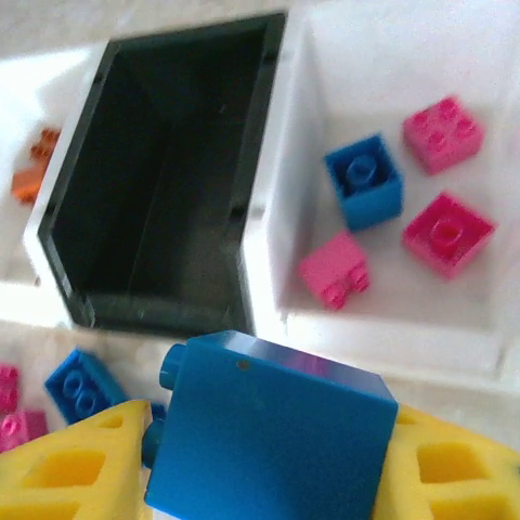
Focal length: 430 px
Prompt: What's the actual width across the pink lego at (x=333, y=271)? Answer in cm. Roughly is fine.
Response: Maybe 3 cm.

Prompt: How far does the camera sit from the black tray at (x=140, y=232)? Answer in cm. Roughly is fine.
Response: 30 cm from the camera.

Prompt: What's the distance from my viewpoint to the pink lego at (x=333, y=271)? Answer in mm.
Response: Looks like 213 mm.

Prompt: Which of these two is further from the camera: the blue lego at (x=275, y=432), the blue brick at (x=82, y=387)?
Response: The blue brick is more distant.

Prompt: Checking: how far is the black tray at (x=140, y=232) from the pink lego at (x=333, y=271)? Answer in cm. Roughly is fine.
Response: My estimate is 15 cm.

